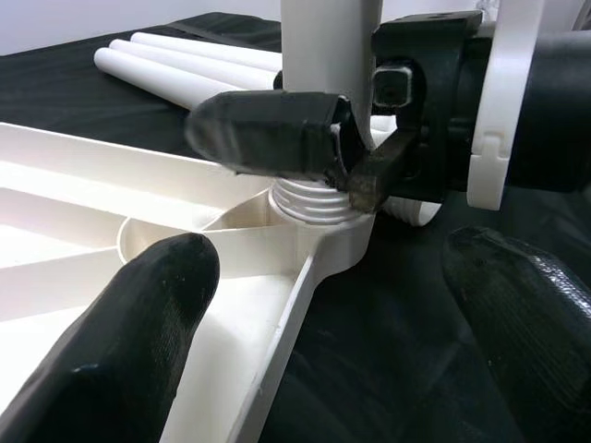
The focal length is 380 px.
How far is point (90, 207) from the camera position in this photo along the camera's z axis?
179mm

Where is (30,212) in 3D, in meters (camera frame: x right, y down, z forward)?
(-0.143, -0.005, 0.197)

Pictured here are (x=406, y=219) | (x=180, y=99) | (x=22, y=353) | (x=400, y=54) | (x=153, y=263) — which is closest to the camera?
(x=153, y=263)

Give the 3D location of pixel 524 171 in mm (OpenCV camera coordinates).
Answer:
(64, -14, 105)

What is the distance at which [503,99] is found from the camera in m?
0.09

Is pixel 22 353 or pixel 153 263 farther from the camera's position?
pixel 22 353

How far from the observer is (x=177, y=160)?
8.16 inches

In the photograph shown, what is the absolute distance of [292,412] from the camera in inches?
5.58

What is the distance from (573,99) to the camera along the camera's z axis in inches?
3.64

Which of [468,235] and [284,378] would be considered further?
[284,378]

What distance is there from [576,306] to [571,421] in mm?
18

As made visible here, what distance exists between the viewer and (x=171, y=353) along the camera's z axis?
7.0 centimetres

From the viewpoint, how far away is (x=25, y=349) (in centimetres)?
15.3

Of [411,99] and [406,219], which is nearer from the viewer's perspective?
[411,99]

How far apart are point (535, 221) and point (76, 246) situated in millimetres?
264

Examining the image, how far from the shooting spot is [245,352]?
5.89 inches

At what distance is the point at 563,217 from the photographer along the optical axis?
0.23 metres

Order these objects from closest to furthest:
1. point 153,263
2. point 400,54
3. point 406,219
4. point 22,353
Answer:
1. point 153,263
2. point 400,54
3. point 22,353
4. point 406,219

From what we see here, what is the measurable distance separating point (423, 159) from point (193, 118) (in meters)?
0.07

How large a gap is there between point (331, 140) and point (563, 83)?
60 mm

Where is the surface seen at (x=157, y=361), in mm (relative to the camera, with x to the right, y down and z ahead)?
(-25, 24, 65)

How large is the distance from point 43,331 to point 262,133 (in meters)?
0.14

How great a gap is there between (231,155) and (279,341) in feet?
0.21
